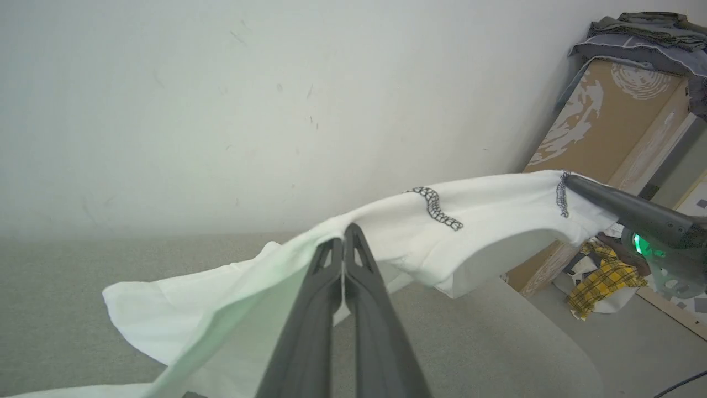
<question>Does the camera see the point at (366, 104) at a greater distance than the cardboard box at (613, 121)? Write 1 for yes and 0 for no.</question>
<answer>0</answer>
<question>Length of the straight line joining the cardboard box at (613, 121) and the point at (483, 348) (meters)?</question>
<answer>Roughly 0.784 m.</answer>
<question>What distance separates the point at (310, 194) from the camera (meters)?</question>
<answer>It's roughly 0.691 m from the lens.</answer>
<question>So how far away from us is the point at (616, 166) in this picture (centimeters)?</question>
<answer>74.5 cm or so.</answer>
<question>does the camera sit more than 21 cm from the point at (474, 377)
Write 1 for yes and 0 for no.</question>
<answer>1</answer>
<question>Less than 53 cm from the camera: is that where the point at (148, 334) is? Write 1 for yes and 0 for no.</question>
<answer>1</answer>
